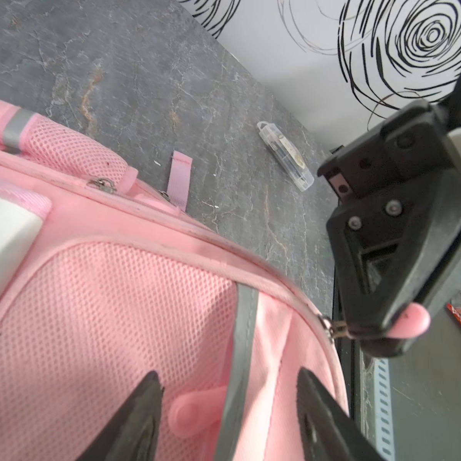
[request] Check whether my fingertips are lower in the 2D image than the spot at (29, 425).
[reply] no
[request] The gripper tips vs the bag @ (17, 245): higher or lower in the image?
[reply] lower
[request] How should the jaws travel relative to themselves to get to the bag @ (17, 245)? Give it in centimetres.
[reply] left 11.4 centimetres; up 2.1 centimetres; forward 6.2 centimetres
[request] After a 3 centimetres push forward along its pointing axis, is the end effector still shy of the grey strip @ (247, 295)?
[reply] yes
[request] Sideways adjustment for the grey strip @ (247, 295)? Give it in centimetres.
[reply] right 1.1 centimetres
